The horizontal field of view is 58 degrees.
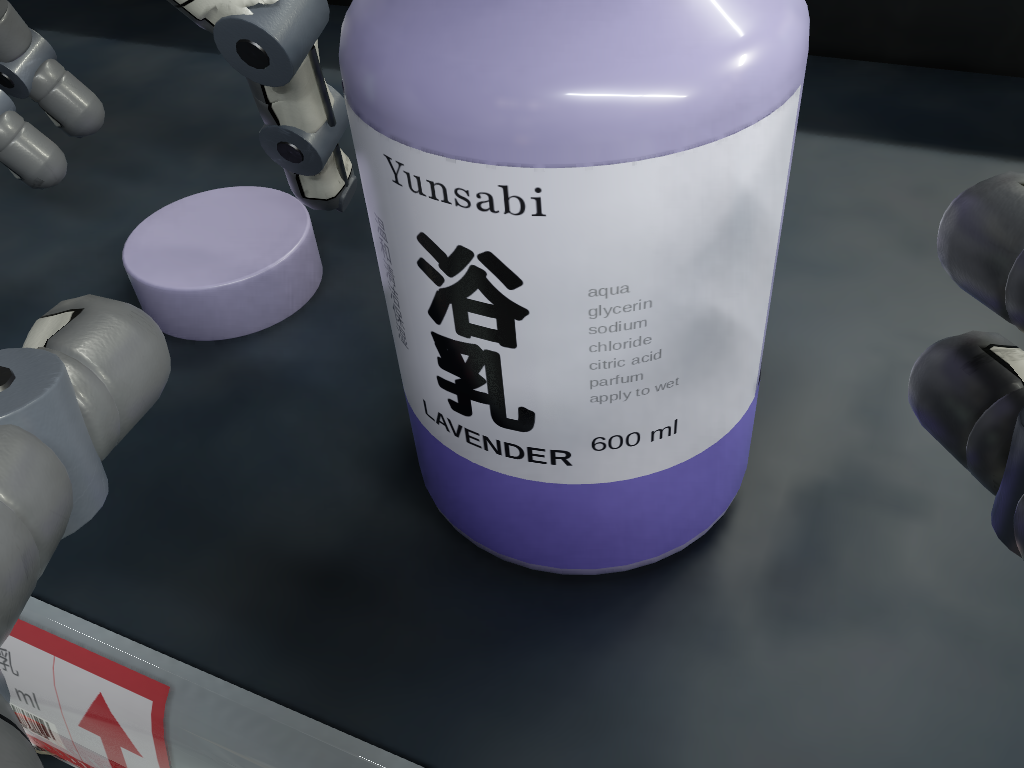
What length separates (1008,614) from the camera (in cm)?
19.8

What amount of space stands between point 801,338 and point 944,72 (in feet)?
0.65

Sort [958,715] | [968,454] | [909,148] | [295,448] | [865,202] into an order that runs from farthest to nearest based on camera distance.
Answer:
1. [909,148]
2. [865,202]
3. [295,448]
4. [958,715]
5. [968,454]

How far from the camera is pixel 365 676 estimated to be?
198 mm

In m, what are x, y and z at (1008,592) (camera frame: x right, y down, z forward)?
(0.110, 0.046, 0.202)

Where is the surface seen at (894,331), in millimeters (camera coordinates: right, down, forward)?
(112, -15, 269)

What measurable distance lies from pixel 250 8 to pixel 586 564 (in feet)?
0.47

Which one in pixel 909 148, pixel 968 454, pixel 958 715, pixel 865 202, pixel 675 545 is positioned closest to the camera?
pixel 968 454

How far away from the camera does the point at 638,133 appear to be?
0.444 ft

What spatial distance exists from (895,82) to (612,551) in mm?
284

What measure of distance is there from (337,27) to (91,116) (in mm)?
209

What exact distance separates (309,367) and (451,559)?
87mm

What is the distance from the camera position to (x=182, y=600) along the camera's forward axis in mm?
216

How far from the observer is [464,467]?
0.20 metres

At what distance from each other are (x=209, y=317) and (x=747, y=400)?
0.555 feet

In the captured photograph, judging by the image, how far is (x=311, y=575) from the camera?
21.8cm

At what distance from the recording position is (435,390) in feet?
0.61

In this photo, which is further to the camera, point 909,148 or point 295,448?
point 909,148

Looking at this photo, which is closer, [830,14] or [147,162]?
[147,162]

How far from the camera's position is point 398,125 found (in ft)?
0.48

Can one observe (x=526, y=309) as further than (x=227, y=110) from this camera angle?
No

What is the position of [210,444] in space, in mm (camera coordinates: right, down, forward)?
(-84, 17, 254)

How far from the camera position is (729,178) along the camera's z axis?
0.15m
